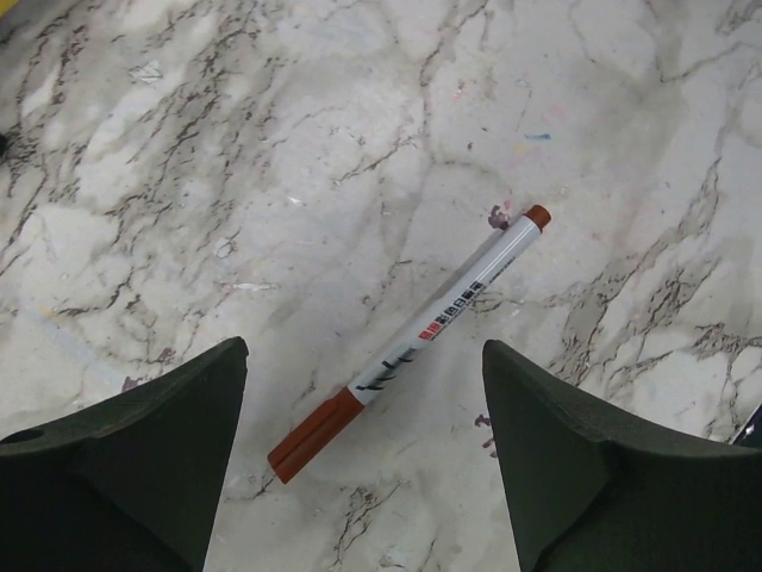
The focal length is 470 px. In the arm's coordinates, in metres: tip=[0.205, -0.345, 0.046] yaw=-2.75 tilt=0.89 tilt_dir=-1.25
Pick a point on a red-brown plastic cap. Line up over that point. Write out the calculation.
Red-brown plastic cap: at (305, 441)
Where the gripper would land: (359, 341)
Error right in the image ≈ -0.020 m
Error up in the image ≈ -0.036 m
Image right, in the arm's axes = (cos(yaw), sin(yaw)) = (cos(-2.75), sin(-2.75)) = (-0.924, -0.382)
Image up, in the arm's axes = (-sin(yaw), cos(yaw)) = (0.382, -0.924)
Move = error right × image right + error up × image up = -0.020 × (-0.924, -0.382) + (-0.036) × (0.382, -0.924) = (0.005, 0.041) m
Target = tip + move = (0.205, -0.345) + (0.005, 0.041) = (0.210, -0.304) m
Distance to move = √(0.005² + 0.041²) = 0.041 m
Lined up before moving (within 0.02 m)? 0.041 ≥ 0.02, so no
